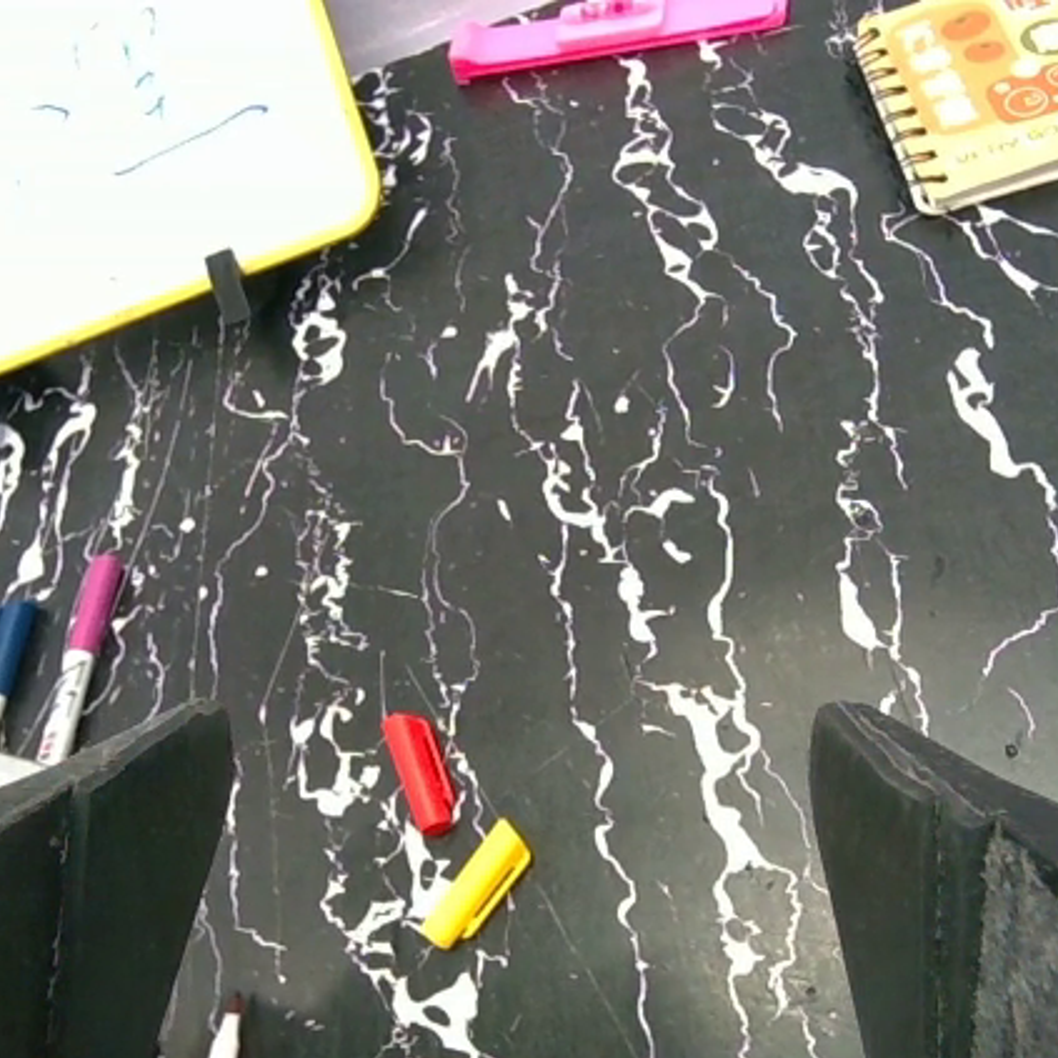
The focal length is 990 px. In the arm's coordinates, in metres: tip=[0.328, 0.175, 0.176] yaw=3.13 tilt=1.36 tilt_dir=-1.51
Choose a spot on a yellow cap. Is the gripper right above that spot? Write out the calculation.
Yellow cap: at (501, 856)
Spot straight below the gripper: (719, 901)
Error right in the image ≈ -0.063 m
Error up in the image ≈ 0.016 m
Image right, in the arm's axes = (cos(yaw), sin(yaw)) = (cos(3.13), sin(3.13)) = (-1.000, 0.012)
Image up, in the arm's axes = (-sin(yaw), cos(yaw)) = (-0.012, -1.000)
Move = error right × image right + error up × image up = -0.063 × (-1.000, 0.012) + 0.016 × (-0.012, -1.000) = (0.063, -0.017) m
Target = tip + move = (0.328, 0.175) + (0.063, -0.017) = (0.391, 0.158) m
Length of the move = √(0.063² + (-0.017)²) = 0.065 m
Lined up (within 0.02 m)? 0.065 ≥ 0.02, so no
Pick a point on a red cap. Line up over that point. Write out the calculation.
Red cap: at (411, 739)
Spot straight below the gripper: (719, 901)
Error right in the image ≈ -0.096 m
Error up in the image ≈ 0.057 m
Image right, in the arm's axes = (cos(yaw), sin(yaw)) = (cos(3.13), sin(3.13)) = (-1.000, 0.012)
Image up, in the arm's axes = (-sin(yaw), cos(yaw)) = (-0.012, -1.000)
Move = error right × image right + error up × image up = -0.096 × (-1.000, 0.012) + 0.057 × (-0.012, -1.000) = (0.095, -0.058) m
Target = tip + move = (0.328, 0.175) + (0.095, -0.058) = (0.423, 0.117) m
Length of the move = √(0.095² + (-0.058)²) = 0.111 m
Lined up already (within 0.02 m)? 0.111 ≥ 0.02, so no
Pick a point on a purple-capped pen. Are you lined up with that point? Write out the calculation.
Purple-capped pen: at (101, 589)
Spot straight below the gripper: (719, 901)
Error right in the image ≈ -0.239 m
Error up in the image ≈ 0.137 m
Image right, in the arm's axes = (cos(yaw), sin(yaw)) = (cos(3.13), sin(3.13)) = (-1.000, 0.012)
Image up, in the arm's axes = (-sin(yaw), cos(yaw)) = (-0.012, -1.000)
Move = error right × image right + error up × image up = -0.239 × (-1.000, 0.012) + 0.137 × (-0.012, -1.000) = (0.237, -0.140) m
Target = tip + move = (0.328, 0.175) + (0.237, -0.140) = (0.565, 0.035) m
Length of the move = √(0.237² + (-0.140)²) = 0.275 m
Lined up (within 0.02 m)? 0.275 ≥ 0.02, so no
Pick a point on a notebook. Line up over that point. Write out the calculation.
Notebook: at (1001, 98)
Spot straight below the gripper: (719, 901)
Error right in the image ≈ 0.132 m
Error up in the image ≈ 0.279 m
Image right, in the arm's axes = (cos(yaw), sin(yaw)) = (cos(3.13), sin(3.13)) = (-1.000, 0.012)
Image up, in the arm's axes = (-sin(yaw), cos(yaw)) = (-0.012, -1.000)
Move = error right × image right + error up × image up = 0.132 × (-1.000, 0.012) + 0.279 × (-0.012, -1.000) = (-0.135, -0.277) m
Target = tip + move = (0.328, 0.175) + (-0.135, -0.277) = (0.193, -0.102) m
Length of the move = √((-0.135)² + (-0.277)²) = 0.308 m
Lined up already (within 0.02 m)? 0.308 ≥ 0.02, so no
